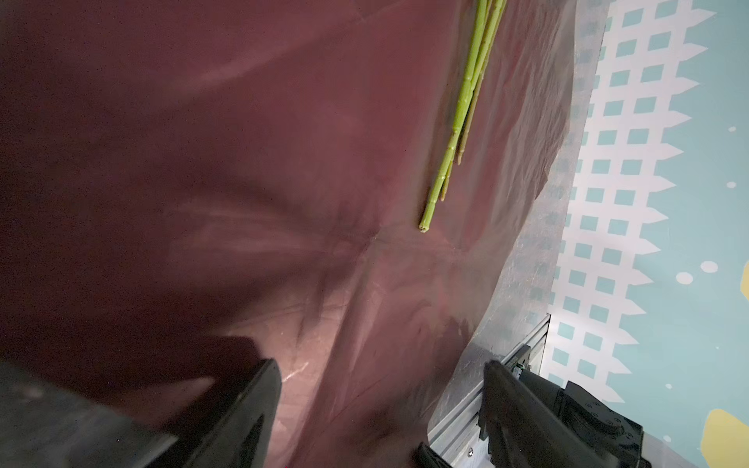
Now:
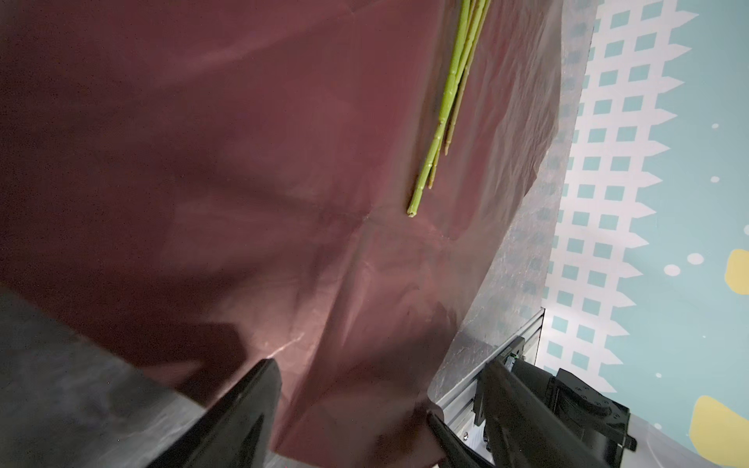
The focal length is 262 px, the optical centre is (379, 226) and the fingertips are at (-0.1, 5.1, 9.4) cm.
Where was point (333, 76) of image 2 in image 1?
[341, 86]
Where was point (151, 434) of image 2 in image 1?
out of view
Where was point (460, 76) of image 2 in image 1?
[475, 82]
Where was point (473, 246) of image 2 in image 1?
[484, 256]
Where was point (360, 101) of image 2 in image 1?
[370, 113]
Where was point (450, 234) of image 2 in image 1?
[462, 246]
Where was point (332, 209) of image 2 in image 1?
[339, 230]
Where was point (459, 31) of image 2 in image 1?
[475, 34]
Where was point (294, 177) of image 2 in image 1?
[299, 199]
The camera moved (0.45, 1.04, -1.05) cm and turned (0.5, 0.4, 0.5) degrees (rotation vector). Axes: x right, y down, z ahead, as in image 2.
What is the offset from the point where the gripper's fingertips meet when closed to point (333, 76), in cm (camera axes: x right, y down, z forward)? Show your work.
Match in image 1: (341, 86)
Lens distortion: small, but non-square pixels can throw off triangulation
Depth ≈ 11.7 cm
Right of the camera ≈ -2.0 cm
Down from the camera ≈ -6.3 cm
Offset = (right, down, depth) − fingertips = (-2.0, -6.3, 11.7) − (-0.1, 5.1, 9.4) = (-1.9, -11.4, 2.3) cm
Between the fingers? no
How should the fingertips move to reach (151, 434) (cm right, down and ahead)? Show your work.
Match in image 1: out of view, so can't triangulate
Depth ≈ 8.9 cm
Right of the camera ≈ -7.8 cm
Down from the camera ≈ 6.7 cm
Offset = (right, down, depth) − fingertips = (-7.8, 6.7, 8.9) − (-0.1, 5.1, 9.4) = (-7.7, 1.6, -0.5) cm
Between the fingers? no
